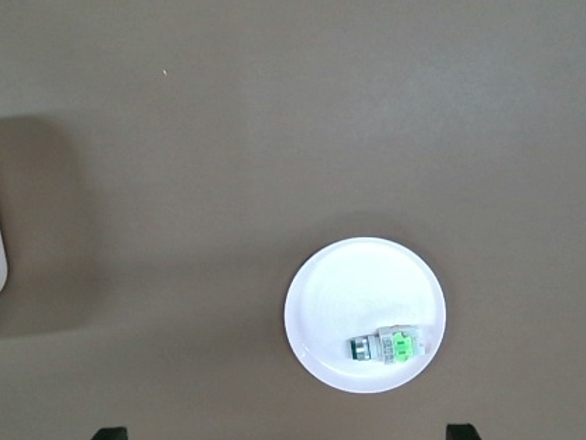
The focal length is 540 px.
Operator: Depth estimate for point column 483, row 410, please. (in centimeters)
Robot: Somewhere near 62.5 cm.
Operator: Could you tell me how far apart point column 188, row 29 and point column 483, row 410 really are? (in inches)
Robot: approx 22.1 in
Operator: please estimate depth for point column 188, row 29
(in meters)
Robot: It's roughly 0.611 m from the lens.
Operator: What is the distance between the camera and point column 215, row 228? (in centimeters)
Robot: I'd say 63.3 cm.
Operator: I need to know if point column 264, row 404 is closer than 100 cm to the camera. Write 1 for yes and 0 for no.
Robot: 1
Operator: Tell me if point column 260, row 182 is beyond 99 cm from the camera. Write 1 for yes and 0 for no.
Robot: 0
